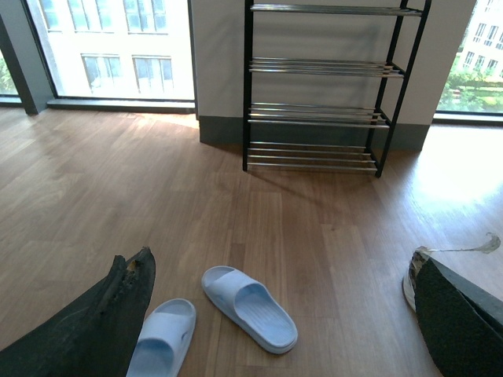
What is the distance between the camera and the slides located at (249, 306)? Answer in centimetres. Looks like 63.7 centimetres.
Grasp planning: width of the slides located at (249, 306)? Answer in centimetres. That'd be about 9.1 centimetres.
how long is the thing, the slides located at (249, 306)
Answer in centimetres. My estimate is 24.4 centimetres.
